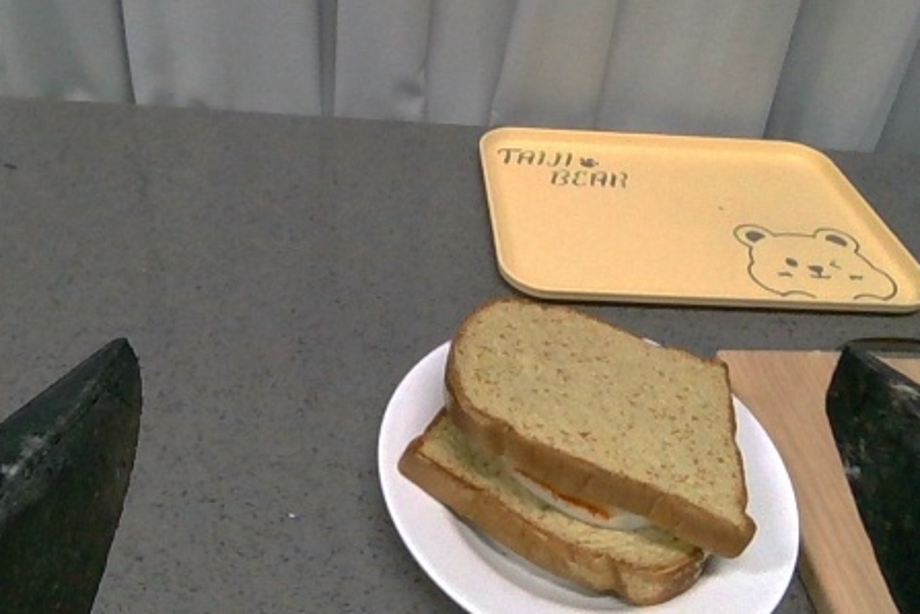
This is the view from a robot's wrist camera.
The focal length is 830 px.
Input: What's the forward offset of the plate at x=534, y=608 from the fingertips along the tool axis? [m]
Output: 0.134 m
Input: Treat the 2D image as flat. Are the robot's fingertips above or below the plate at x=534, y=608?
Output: above
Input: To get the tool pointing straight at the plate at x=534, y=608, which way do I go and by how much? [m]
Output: 0.046 m to the right, 0.238 m down
